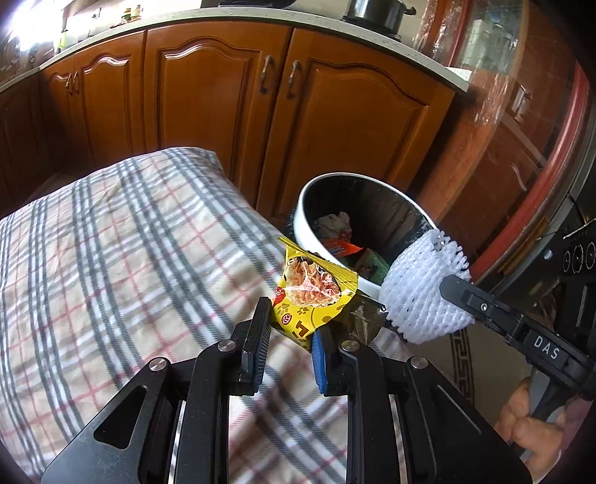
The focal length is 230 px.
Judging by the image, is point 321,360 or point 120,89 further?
point 120,89

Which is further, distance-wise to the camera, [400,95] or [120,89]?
[120,89]

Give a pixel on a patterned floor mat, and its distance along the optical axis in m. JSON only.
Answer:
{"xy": [462, 368], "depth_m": 0.650}

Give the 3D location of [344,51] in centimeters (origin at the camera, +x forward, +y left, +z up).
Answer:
(39.9, -13.9, 47.1)

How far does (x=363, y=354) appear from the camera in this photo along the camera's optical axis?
2.86 inches

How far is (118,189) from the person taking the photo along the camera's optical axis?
23.2 cm

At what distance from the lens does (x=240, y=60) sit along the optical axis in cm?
45.2

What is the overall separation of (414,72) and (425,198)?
1.321 feet

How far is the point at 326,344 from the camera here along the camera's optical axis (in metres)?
0.081

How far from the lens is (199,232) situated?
216mm

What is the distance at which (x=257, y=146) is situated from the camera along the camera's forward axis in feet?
2.085

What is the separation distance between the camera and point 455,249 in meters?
0.138

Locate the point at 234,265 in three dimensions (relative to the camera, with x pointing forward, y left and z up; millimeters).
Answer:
(199, 47, -18)

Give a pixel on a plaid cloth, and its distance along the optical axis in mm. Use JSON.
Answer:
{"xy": [130, 260], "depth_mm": 181}

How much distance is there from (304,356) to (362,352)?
0.098m

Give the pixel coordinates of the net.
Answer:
(425, 293)

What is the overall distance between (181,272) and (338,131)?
55.5 centimetres

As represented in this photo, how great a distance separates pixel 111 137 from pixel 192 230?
0.860 meters

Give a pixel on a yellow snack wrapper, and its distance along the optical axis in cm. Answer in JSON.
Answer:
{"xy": [317, 293], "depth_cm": 10.6}

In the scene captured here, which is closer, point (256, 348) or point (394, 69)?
point (256, 348)

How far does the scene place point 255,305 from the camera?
0.602ft

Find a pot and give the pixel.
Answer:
[376,11]

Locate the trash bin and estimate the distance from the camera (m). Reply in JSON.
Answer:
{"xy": [308, 231], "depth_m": 0.222}
